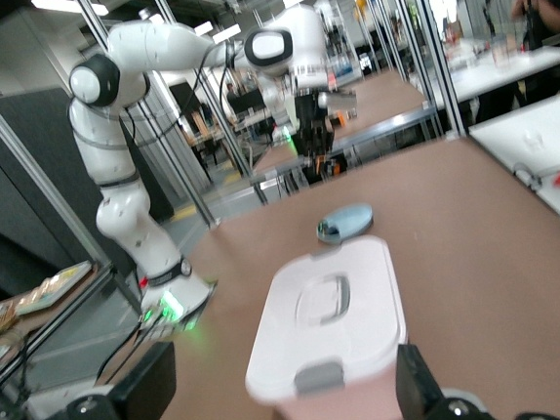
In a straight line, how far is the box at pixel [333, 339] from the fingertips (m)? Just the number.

0.39

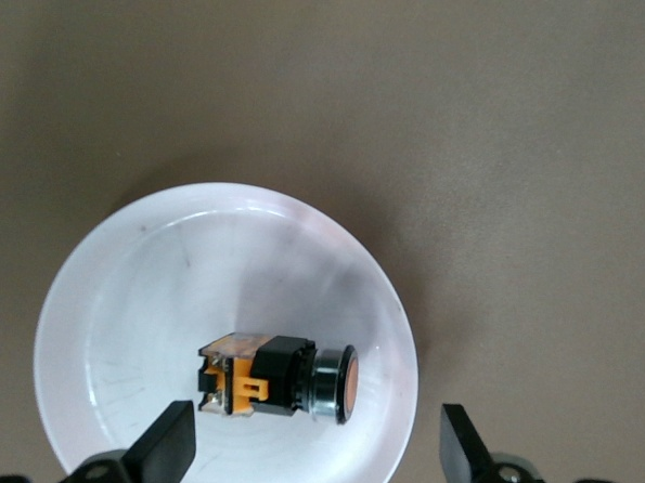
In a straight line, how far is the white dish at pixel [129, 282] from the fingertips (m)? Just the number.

0.13

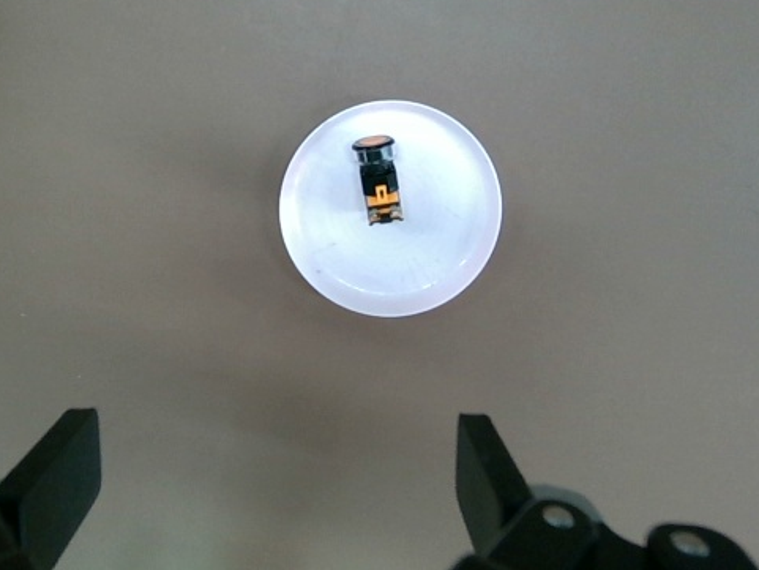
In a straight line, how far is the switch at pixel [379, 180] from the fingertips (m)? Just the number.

0.34

